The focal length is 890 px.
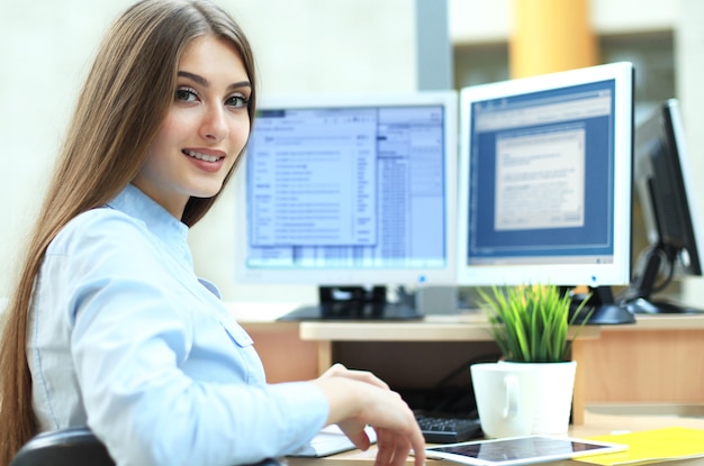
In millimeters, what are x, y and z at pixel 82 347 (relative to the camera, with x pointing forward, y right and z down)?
(784, -238, 101)

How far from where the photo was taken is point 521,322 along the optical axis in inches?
52.9

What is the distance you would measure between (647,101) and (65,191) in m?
5.15

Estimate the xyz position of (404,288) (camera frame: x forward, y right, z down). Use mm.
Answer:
(2061, 121, 128)

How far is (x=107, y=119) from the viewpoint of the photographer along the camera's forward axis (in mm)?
1005

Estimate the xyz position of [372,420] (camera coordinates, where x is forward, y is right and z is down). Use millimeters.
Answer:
(936, 22, 198)

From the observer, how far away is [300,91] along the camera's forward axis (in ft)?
19.4

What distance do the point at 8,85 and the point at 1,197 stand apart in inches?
30.3

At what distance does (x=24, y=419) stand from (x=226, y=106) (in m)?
0.46

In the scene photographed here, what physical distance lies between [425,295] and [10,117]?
15.4 ft

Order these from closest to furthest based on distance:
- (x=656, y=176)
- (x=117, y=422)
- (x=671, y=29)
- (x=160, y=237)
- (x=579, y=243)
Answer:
(x=117, y=422)
(x=160, y=237)
(x=579, y=243)
(x=656, y=176)
(x=671, y=29)

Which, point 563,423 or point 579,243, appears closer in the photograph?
point 563,423

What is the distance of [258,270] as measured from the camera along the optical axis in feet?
5.84

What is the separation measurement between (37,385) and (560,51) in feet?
15.6

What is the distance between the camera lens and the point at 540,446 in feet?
3.73

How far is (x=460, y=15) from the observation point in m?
5.75

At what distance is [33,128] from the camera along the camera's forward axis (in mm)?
6070

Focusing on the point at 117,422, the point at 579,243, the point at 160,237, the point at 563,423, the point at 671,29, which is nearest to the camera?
the point at 117,422

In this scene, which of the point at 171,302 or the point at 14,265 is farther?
the point at 14,265

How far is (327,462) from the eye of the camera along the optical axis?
113cm

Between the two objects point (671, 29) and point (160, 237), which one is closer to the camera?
point (160, 237)

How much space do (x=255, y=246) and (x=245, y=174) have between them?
0.48 feet

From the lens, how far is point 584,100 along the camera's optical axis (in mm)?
1532
